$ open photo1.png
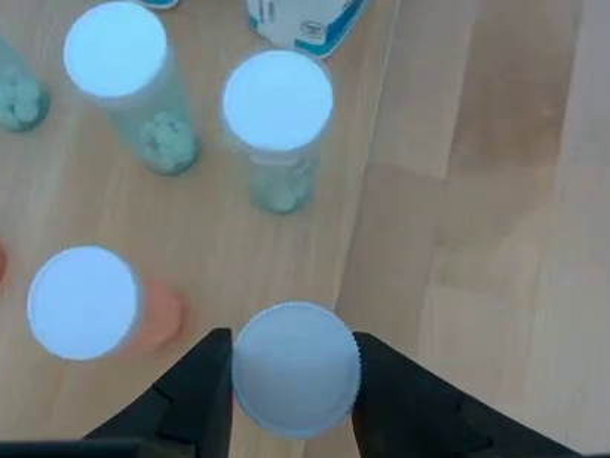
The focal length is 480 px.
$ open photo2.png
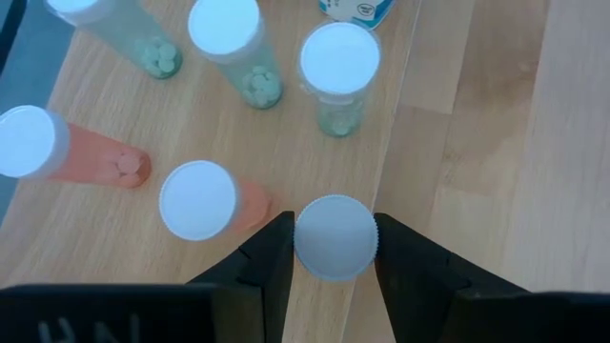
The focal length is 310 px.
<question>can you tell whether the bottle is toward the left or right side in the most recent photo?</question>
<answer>Left</answer>
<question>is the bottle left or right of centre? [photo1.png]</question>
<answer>Left</answer>
